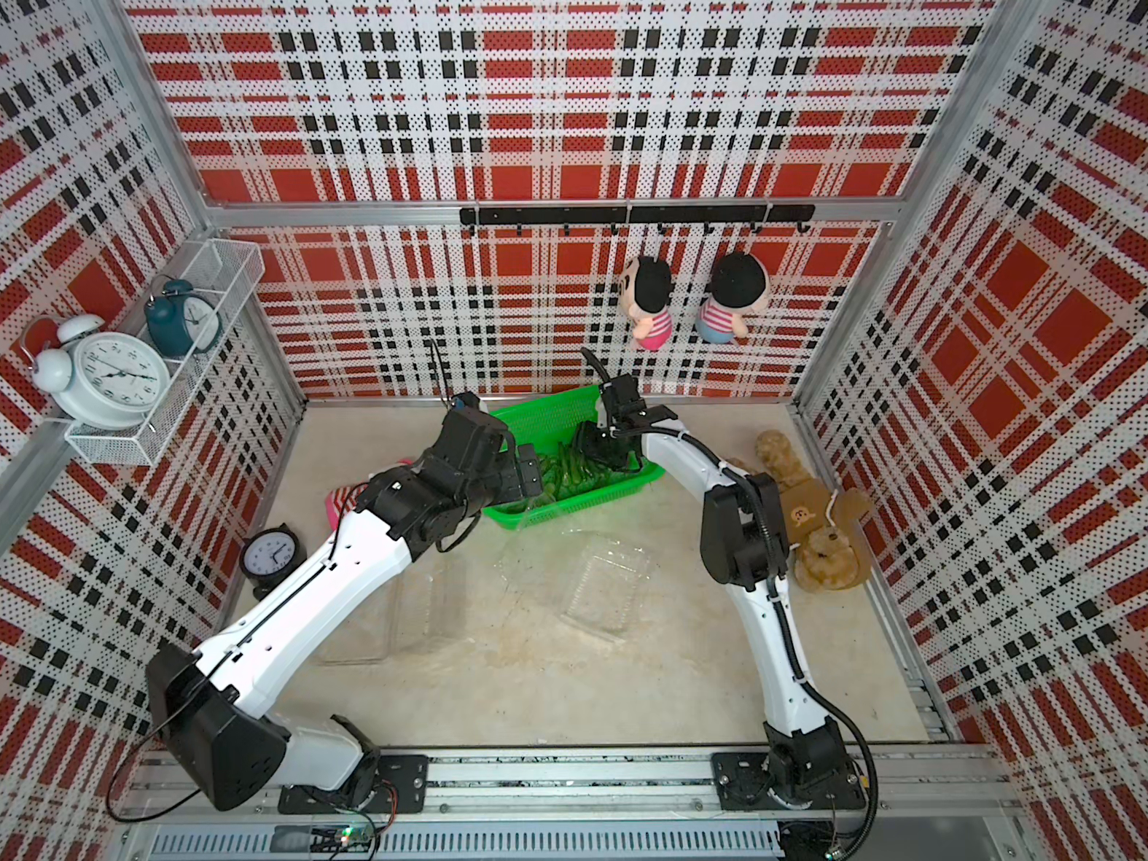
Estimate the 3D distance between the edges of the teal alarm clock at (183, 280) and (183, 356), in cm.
11.6
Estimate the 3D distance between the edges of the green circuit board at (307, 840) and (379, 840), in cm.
11.7
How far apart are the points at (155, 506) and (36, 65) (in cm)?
56.5
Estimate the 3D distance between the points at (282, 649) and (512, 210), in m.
0.746
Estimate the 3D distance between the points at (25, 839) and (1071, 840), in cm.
124.8
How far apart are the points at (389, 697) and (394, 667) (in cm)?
4.4
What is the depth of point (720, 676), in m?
0.860
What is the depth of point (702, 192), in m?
0.911
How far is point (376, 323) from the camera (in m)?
1.127
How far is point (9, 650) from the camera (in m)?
0.583
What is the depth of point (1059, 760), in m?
0.681
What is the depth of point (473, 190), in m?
0.905
